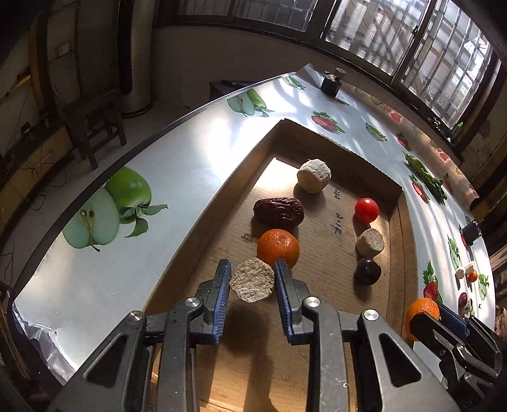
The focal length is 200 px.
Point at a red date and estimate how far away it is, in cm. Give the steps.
Location: (279, 212)
Edge pixels: (253, 212), (303, 212)
Size in the image = 303 - 253 = 50 px
Actual size ≈ 4.3 cm
Distance = focal length · actual size / size in the image = 200 · 4.3 / 50 = 17.2 cm
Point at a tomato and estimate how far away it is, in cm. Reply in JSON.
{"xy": [367, 209], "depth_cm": 19.0}
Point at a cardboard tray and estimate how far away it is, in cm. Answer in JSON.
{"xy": [254, 371], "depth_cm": 10.6}
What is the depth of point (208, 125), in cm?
21.7
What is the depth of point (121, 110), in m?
1.30
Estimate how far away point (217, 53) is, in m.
1.06
